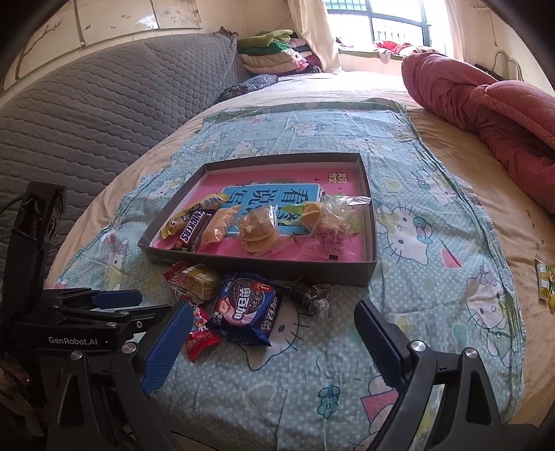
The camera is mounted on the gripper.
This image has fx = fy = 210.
### Find the true width of the dark snack at (247,304). Answer in mm.
~57 mm

### Compute the norm of the vector from the Hello Kitty bedspread at (315,390) to the dark snack at (247,304). Answer in mm.
~97 mm

